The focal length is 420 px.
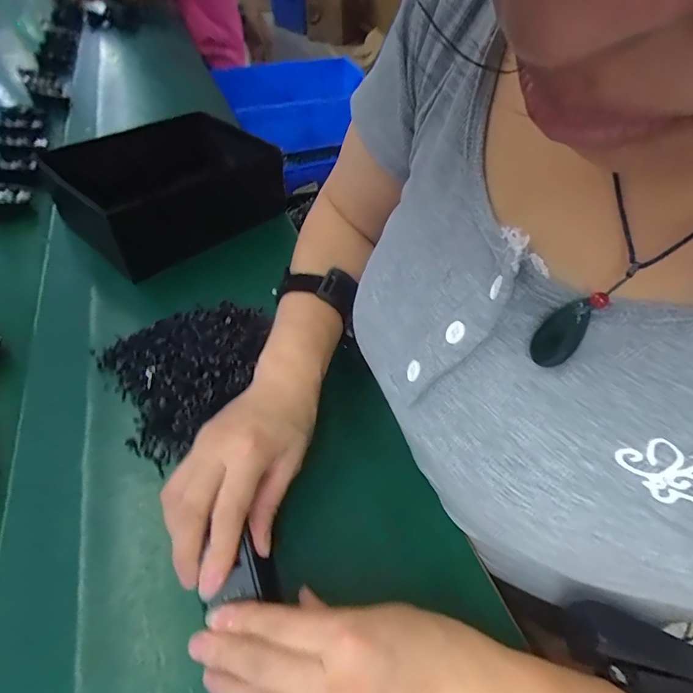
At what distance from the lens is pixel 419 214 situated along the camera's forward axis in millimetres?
240

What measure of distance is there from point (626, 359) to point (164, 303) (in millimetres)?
493

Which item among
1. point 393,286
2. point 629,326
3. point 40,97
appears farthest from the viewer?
point 40,97

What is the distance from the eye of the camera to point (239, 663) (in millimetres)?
215

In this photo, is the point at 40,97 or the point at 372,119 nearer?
the point at 372,119

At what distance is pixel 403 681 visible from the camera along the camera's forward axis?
0.195m

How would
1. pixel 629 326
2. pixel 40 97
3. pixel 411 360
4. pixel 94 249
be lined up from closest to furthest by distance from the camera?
pixel 629 326 < pixel 411 360 < pixel 94 249 < pixel 40 97

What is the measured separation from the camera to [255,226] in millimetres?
553

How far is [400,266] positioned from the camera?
249 millimetres

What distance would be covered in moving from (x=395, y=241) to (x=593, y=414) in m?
0.148

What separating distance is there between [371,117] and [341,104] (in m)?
1.154

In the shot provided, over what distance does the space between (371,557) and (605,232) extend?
0.246 meters

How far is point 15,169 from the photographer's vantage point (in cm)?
57.2

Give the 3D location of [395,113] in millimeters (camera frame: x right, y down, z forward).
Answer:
(31, -147, 268)

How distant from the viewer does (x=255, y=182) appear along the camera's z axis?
50.6 centimetres

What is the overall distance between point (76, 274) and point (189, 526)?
0.381m

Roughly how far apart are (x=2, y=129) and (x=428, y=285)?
28.76 inches

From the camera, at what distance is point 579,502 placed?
17.0 cm

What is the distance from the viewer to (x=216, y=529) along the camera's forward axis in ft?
0.779

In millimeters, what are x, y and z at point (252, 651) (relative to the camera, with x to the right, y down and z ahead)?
(-48, 155, 215)

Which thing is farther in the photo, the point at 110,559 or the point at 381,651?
the point at 110,559

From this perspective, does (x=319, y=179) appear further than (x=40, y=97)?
Yes

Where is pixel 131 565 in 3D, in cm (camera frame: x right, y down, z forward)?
(-14.2, 14.5, 28.0)
